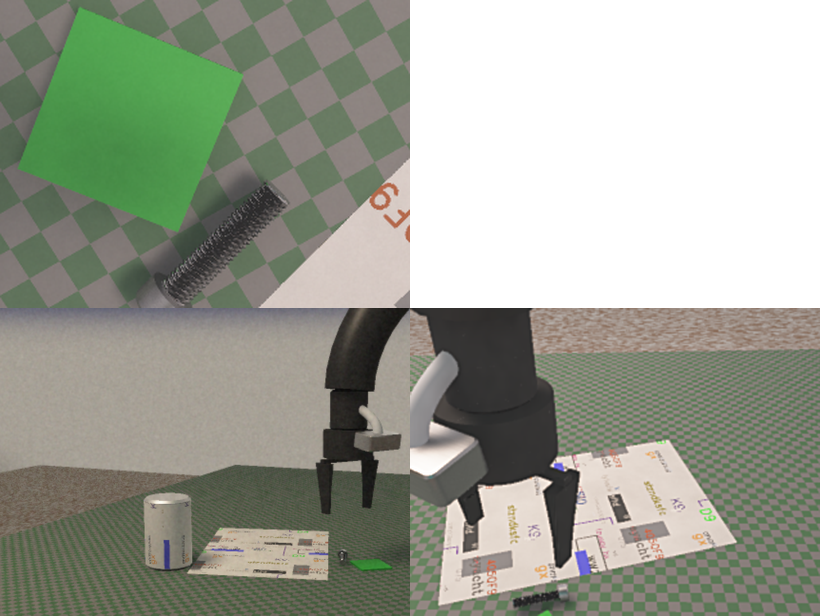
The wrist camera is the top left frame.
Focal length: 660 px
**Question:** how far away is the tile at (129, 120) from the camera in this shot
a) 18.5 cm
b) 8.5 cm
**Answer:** a

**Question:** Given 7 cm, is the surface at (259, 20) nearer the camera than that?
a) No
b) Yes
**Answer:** a

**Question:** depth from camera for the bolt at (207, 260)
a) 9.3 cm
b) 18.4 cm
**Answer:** b

